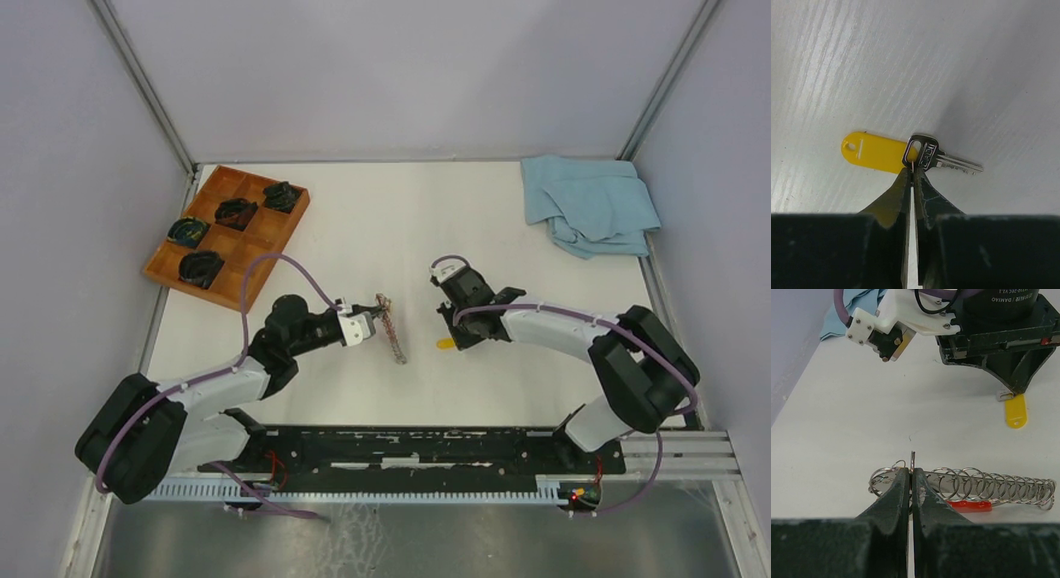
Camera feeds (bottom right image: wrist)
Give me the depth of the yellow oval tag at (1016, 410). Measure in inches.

Roughly 11.2in

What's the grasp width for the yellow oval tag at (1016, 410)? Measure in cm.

Roughly 2.3cm

